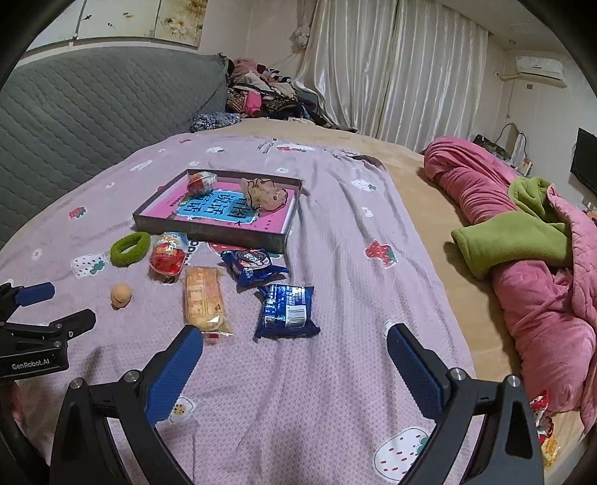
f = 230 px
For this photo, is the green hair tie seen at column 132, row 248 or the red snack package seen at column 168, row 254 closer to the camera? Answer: red snack package
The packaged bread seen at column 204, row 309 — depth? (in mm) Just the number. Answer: 223
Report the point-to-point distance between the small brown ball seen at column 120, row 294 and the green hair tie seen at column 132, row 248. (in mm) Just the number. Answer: 136
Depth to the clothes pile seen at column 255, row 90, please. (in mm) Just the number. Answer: 1538
